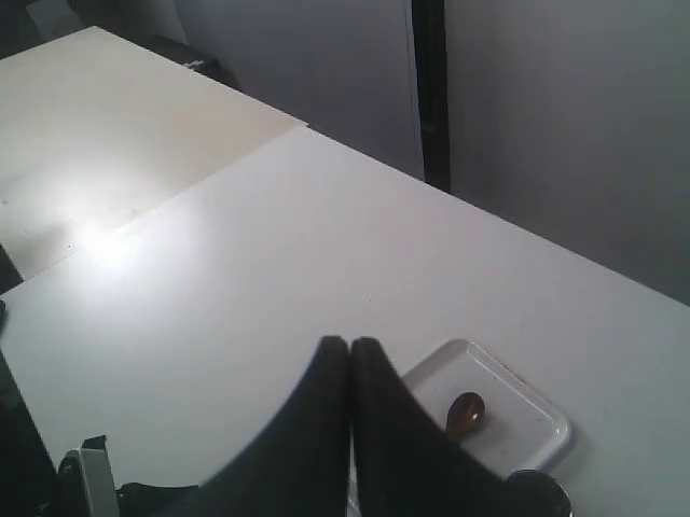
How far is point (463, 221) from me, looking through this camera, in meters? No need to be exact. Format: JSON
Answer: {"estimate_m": 0.93}
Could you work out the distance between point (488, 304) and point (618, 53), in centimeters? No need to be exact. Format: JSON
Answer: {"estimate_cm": 60}
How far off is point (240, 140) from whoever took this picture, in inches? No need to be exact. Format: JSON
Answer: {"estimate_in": 49}
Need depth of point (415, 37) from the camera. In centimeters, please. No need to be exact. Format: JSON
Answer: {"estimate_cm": 128}
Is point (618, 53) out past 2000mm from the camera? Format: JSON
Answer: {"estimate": false}
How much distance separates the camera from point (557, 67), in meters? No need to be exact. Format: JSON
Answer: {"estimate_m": 1.14}
